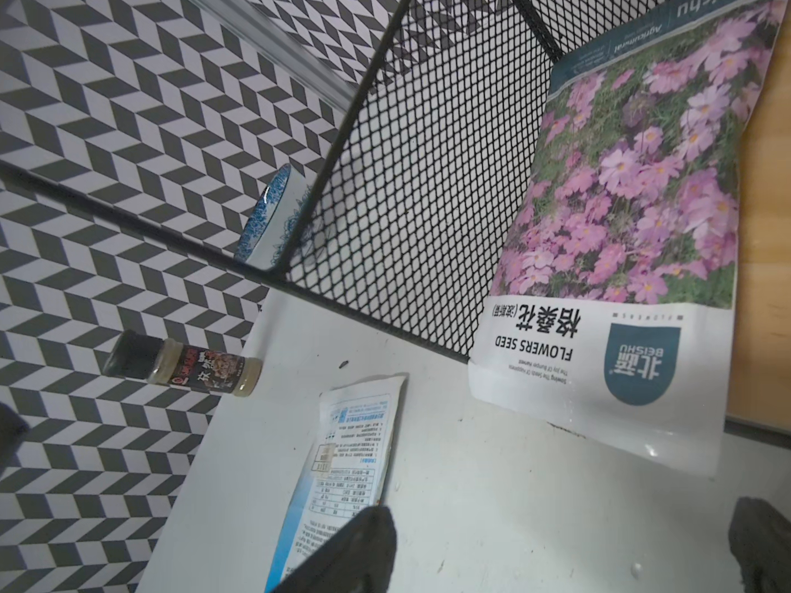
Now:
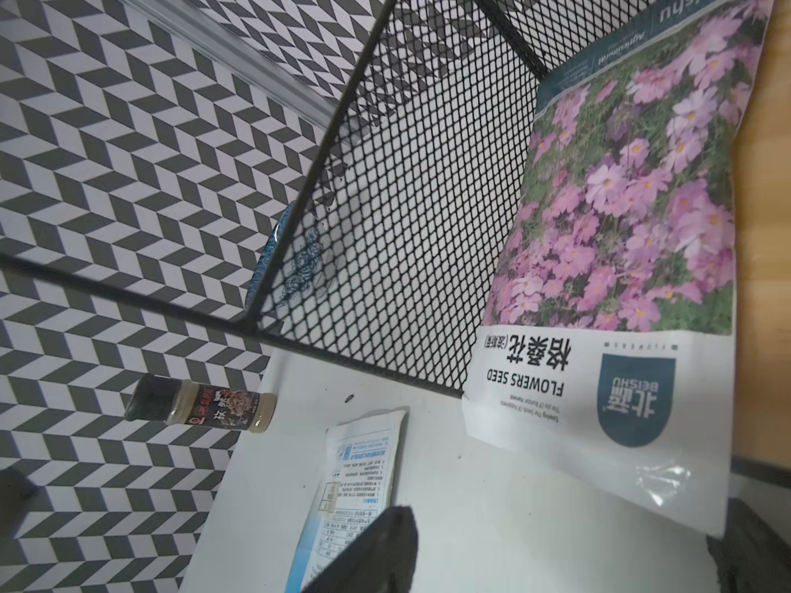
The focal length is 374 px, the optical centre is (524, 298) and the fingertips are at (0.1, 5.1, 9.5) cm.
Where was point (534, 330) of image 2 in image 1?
[544, 300]
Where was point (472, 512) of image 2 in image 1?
[473, 471]
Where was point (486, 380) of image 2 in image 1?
[494, 345]
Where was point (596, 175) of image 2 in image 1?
[610, 158]
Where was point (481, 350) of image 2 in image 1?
[489, 318]
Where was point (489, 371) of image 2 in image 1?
[497, 337]
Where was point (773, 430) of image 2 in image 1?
[763, 393]
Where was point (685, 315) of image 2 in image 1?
[691, 289]
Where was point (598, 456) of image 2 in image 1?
[603, 414]
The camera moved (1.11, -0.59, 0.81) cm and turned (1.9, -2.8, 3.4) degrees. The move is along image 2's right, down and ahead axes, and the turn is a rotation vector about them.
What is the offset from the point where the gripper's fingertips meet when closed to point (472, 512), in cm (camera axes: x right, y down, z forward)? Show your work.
Same point in image 1: (473, 471)
Lens distortion: small
With the camera's turn undone = (473, 471) rotated by (-1.9, 2.8, -3.4) degrees = (502, 488)
Disparity in x = 502 - 472 = 30 px
Pixels from centre = 502 - 524 = -22 px
Depth = (focal length × move right - pixels from centre × move ahead) / disparity = (374 × 1.11 - (-22) × 0.81) / 30 = (415.14 - (-17.82)) / 30 = 432.96 / 30 = 14.4 cm
Right of the camera ≈ -2.0 cm
Down from the camera ≈ 7.7 cm
Offset = (right, down, depth) - fingertips = (-2.0, 7.7, 14.4) - (0.1, 5.1, 9.5) = (-2.1, 2.6, 4.9) cm
Between the fingers? no
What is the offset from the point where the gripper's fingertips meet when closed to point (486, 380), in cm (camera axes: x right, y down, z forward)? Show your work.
Same point in image 1: (494, 345)
Lens distortion: small
With the camera's turn undone = (494, 345) rotated by (-1.9, 2.8, -3.4) degrees = (515, 359)
Disparity in x = 515 - 486 = 29 px
Pixels from centre = 515 - 524 = -9 px
Depth = (focal length × move right - pixels from centre × move ahead) / disparity = (374 × 1.11 - (-9) × 0.81) / 29 = (415.14 - (-7.29)) / 29 = 422.43 / 29 = 14.6 cm
Right of the camera ≈ -1.5 cm
Down from the camera ≈ 3.0 cm
Offset = (right, down, depth) - fingertips = (-1.5, 3.0, 14.6) - (0.1, 5.1, 9.5) = (-1.6, -2.1, 5.1) cm
Between the fingers? no
